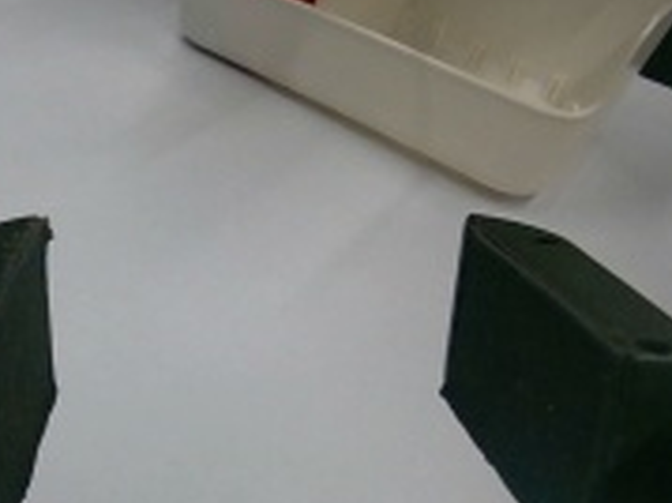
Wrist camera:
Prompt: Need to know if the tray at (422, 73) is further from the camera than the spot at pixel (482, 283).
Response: Yes.

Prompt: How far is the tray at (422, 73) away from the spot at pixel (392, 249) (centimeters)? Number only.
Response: 8.6

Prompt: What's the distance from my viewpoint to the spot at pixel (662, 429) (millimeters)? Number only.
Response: 84

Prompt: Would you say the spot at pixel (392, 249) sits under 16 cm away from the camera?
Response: No.

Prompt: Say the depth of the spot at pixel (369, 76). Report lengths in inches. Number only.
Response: 15.6

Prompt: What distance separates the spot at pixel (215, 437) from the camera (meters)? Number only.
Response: 0.247

